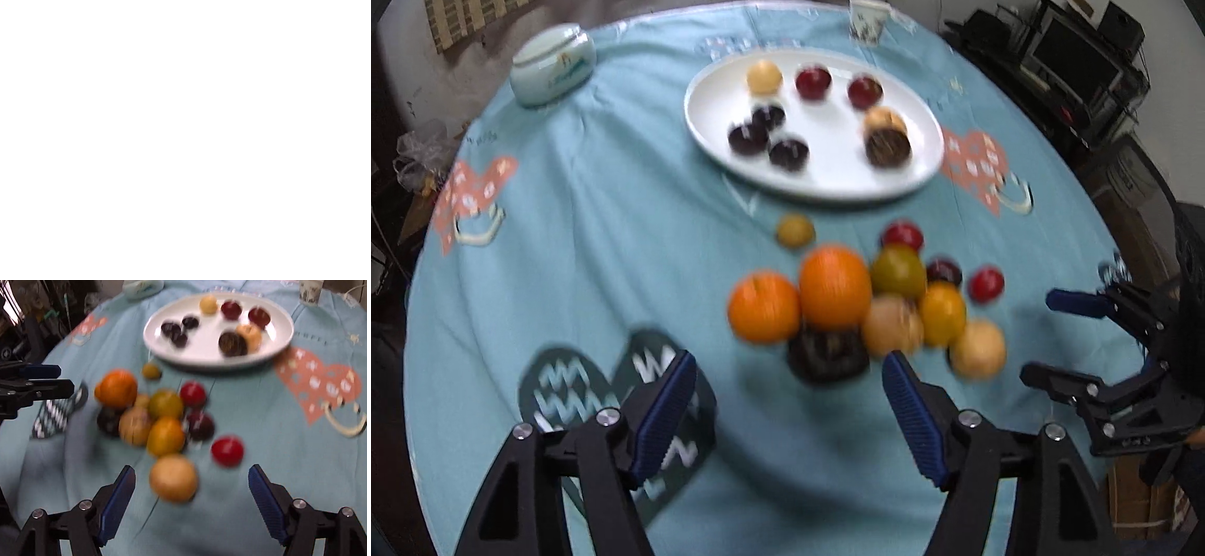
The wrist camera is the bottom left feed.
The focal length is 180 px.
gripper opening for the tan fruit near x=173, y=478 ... 45 mm
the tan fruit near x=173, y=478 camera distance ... 149 mm
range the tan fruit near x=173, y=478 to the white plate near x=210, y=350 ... 196 mm
